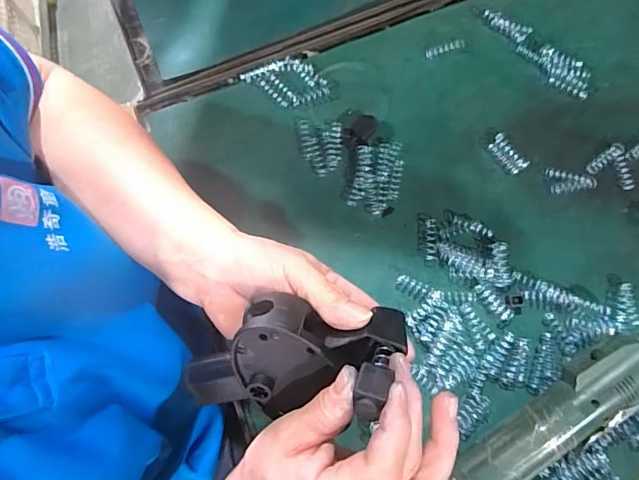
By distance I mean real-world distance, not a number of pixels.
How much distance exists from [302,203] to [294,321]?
0.187m

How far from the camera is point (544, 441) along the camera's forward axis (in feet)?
1.101

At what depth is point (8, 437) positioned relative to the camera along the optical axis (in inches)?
8.14

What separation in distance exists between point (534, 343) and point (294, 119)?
308 millimetres

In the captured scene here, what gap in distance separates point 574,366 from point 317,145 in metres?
0.294

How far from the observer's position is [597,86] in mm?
440

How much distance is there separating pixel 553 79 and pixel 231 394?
0.423 metres

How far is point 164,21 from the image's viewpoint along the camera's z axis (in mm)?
456

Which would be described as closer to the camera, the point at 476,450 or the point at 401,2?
the point at 476,450

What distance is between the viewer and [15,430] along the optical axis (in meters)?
0.211

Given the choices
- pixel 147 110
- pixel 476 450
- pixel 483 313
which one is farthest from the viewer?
pixel 147 110

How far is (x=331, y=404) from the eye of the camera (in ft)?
0.781

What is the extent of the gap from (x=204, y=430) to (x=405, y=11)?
478mm

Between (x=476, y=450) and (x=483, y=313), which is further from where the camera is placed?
(x=483, y=313)

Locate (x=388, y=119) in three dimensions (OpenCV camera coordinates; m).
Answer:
(0.069, -0.120, 0.436)

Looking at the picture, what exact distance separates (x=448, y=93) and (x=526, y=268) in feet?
0.618

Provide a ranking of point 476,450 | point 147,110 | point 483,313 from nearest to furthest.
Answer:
point 476,450, point 483,313, point 147,110

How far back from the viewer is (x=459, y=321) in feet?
1.287

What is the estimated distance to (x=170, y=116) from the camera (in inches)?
17.37

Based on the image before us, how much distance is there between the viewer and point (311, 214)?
419 mm

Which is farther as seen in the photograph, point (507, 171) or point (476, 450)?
point (507, 171)

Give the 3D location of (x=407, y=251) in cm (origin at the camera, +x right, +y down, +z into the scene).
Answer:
(8.3, 1.1, 41.4)

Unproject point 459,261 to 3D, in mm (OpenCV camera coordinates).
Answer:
(128, 20, 401)
